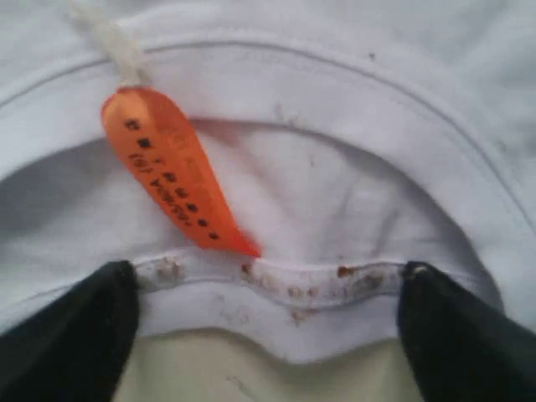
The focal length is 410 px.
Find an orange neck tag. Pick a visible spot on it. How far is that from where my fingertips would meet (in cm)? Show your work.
Where the fingertips would meet: pixel (271, 292), depth ≈ 12.0 cm
Orange neck tag: pixel (171, 172), depth ≈ 9.5 cm
Ahead = object depth - fingertip depth = 9.5 - 12.0 = -2.5 cm
Right of the fingertips ≈ -2.3 cm
Down from the fingertips ≈ -3.4 cm
Distance = √(ahead² + right² + down²) = √((-2.5)² + (-2.3)² + (-3.4)²) = 4.8 cm
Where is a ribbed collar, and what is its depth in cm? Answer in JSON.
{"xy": [276, 290], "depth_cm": 11.6}
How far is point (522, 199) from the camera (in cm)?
11.2
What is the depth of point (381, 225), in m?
0.113
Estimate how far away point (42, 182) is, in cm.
10.6
